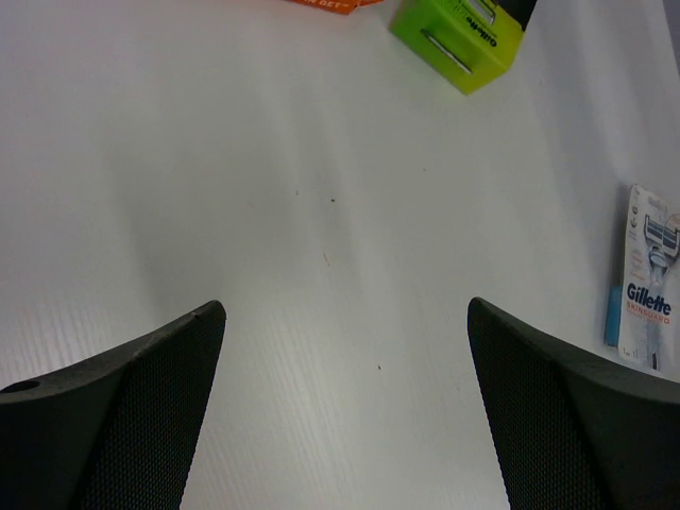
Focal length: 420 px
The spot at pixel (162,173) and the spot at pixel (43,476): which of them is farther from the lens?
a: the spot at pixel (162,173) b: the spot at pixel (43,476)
a: the spot at pixel (162,173)
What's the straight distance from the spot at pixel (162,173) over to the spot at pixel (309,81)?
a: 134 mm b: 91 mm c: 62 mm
a: 134 mm
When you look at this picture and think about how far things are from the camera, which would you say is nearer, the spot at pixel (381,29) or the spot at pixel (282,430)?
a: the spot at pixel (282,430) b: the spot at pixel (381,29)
a: the spot at pixel (282,430)
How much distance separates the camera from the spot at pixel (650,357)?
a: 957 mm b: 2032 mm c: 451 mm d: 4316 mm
c: 451 mm
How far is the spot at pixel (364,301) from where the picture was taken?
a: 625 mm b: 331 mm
b: 331 mm
